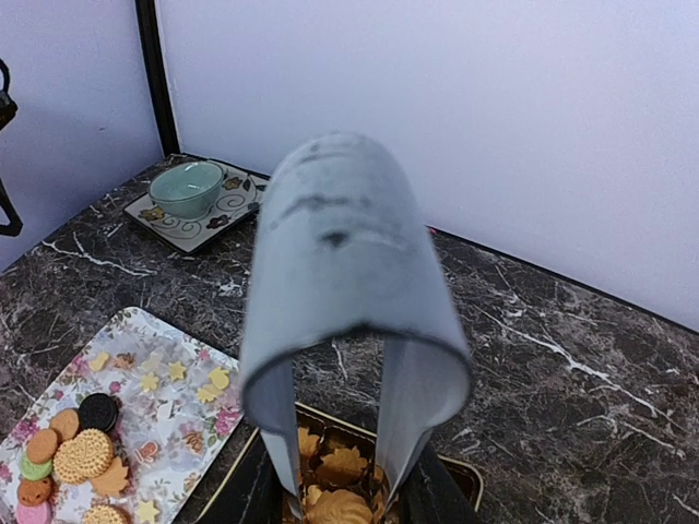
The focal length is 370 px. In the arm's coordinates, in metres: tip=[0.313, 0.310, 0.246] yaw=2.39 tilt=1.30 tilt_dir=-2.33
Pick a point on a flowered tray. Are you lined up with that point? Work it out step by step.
Flowered tray: at (168, 436)
Where the gripper would land, going straight down: (340, 452)
Error right in the image ≈ -0.158 m
Error up in the image ≈ 0.087 m
Image right, in the arm's axes = (cos(yaw), sin(yaw)) = (cos(2.39), sin(2.39)) = (-0.731, 0.683)
Image up, in the arm's axes = (-sin(yaw), cos(yaw)) = (-0.683, -0.731)
Move = error right · image right + error up · image up = -0.158 · (-0.731, 0.683) + 0.087 · (-0.683, -0.731) = (0.056, -0.172) m
Goal = tip + move = (0.313, 0.310) + (0.056, -0.172) = (0.369, 0.138) m
Length of the move = √(0.056² + (-0.172)²) = 0.181 m
Lined up (within 0.02 m)? 0.181 ≥ 0.02, so no
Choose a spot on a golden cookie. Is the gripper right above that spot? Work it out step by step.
Golden cookie: at (42, 447)
Where the gripper would land, going straight down: (340, 452)
Error right in the image ≈ -0.290 m
Error up in the image ≈ 0.038 m
Image right, in the arm's axes = (cos(yaw), sin(yaw)) = (cos(2.39), sin(2.39)) = (-0.731, 0.683)
Image up, in the arm's axes = (-sin(yaw), cos(yaw)) = (-0.683, -0.731)
Move = error right · image right + error up · image up = -0.290 · (-0.731, 0.683) + 0.038 · (-0.683, -0.731) = (0.186, -0.226) m
Goal = tip + move = (0.313, 0.310) + (0.186, -0.226) = (0.499, 0.084) m
Length of the move = √(0.186² + (-0.226)²) = 0.293 m
Lined up (within 0.02 m)? 0.293 ≥ 0.02, so no
